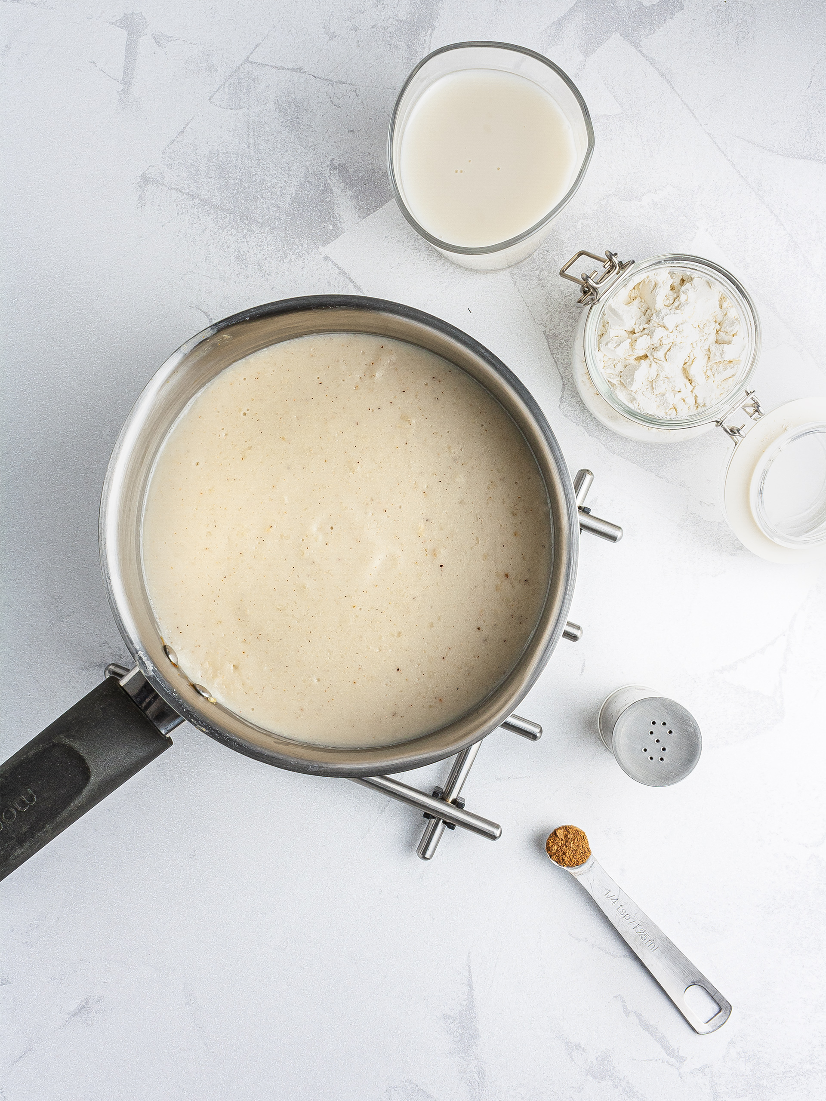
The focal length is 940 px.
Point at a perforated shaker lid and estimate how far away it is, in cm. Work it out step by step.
Location: (657, 741)
Edges: (622, 710), (691, 771)
Apparent size = √((691 - 622)² + (771 - 710)²) = 92 px
True size ≈ 3.8 cm
Distance = focal length · true size / apparent size = 940 · 3.8 / 92 = 38.8 cm
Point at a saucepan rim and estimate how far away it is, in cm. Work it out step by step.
Location: (225, 720)
Edges: (119, 624), (568, 476)
Apparent size = √((568 - 119)² + (624 - 476)²) = 473 px
True size ≈ 17.1 cm
Distance = focal length · true size / apparent size = 940 · 17.1 / 473 = 34.0 cm
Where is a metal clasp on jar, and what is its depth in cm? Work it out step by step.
Location: (594, 278)
Edges: (571, 282), (632, 260)
Apparent size = √((632 - 571)² + (282 - 260)²) = 65 px
True size ≈ 2.6 cm
Distance = focal length · true size / apparent size = 940 · 2.6 / 65 = 37.6 cm
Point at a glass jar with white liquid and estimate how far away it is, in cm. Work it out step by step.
Location: (487, 150)
Edges: (469, 266), (502, 42)
Apparent size = √((502 - 469)² + (266 - 42)²) = 226 px
True size ≈ 9.1 cm
Distance = focal length · true size / apparent size = 940 · 9.1 / 226 = 37.8 cm
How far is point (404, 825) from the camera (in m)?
0.42
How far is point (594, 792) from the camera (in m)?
0.41
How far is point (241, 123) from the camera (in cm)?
40.2
